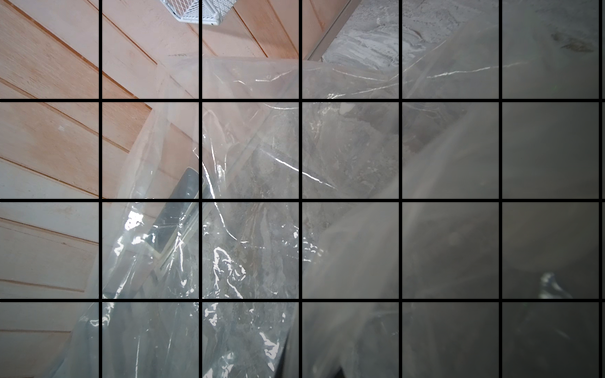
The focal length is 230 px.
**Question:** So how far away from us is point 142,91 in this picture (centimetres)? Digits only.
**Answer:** 32.6

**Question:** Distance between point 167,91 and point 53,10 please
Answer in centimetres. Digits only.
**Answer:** 12.1

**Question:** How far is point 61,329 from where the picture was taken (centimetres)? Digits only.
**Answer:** 39.5

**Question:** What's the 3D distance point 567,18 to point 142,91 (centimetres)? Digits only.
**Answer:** 45.4

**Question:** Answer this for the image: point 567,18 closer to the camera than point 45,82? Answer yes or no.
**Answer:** Yes

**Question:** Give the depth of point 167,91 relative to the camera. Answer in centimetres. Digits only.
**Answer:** 34.3

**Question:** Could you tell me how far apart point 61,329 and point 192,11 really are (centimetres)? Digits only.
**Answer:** 50.9

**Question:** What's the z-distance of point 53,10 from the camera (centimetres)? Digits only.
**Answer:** 24.9

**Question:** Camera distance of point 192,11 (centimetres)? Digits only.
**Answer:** 28.0

